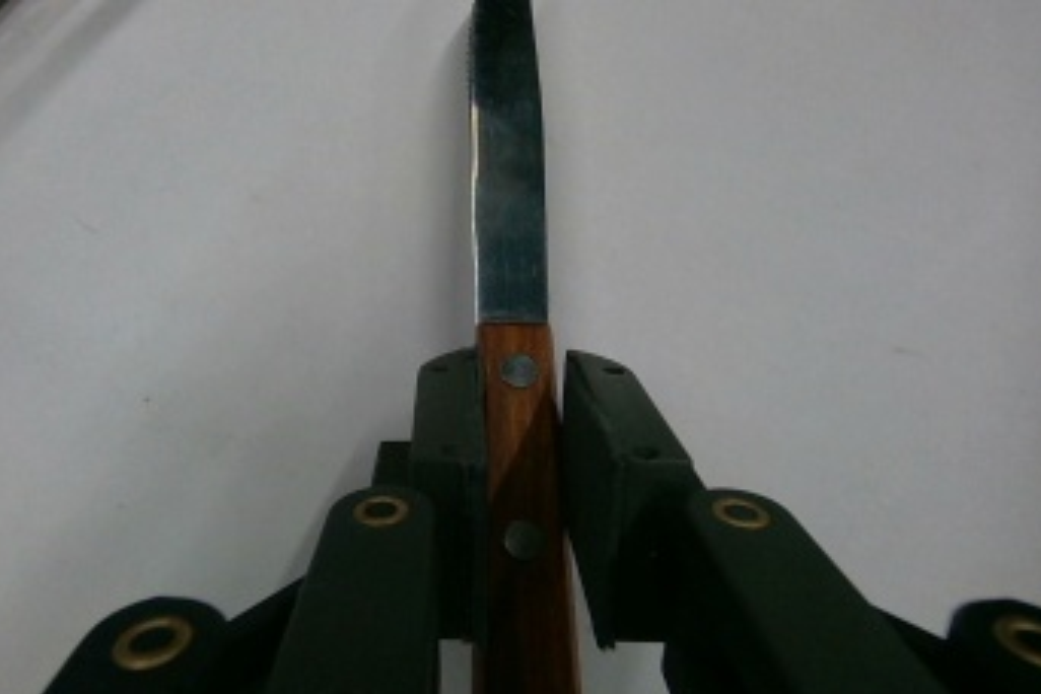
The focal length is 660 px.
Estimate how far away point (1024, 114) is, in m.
0.158
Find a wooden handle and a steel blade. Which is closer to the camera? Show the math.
Wooden handle: at (528, 662), depth ≈ 8.1 cm
Steel blade: at (509, 226), depth ≈ 11.2 cm
Comparison: 8.1 < 11.2
Closer: wooden handle
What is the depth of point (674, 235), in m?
0.145
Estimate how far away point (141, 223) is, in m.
0.147
